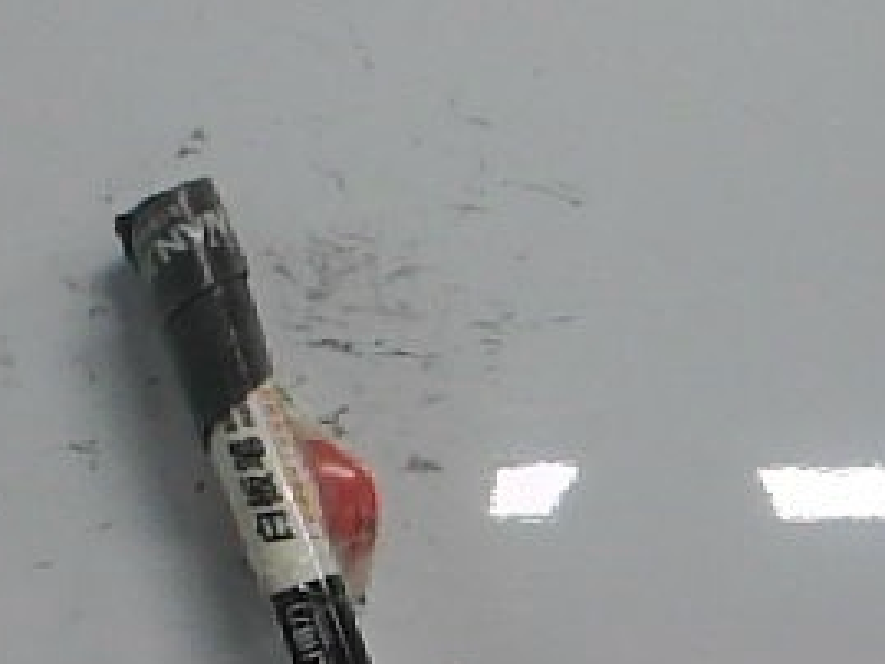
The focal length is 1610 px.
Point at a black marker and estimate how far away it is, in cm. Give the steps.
Pixel: (176, 235)
Opposite edges: (219, 476), (298, 444)
Size in the image = √((298 − 219)² + (476 − 444)²) = 85 px
Real size ≈ 1.6 cm
Distance from the camera = focal length × real size ÷ size in the image = 1610 × 1.6 ÷ 85 = 30.3 cm
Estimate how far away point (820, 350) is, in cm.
33.9
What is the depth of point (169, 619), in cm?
32.8
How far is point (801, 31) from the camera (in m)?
0.345
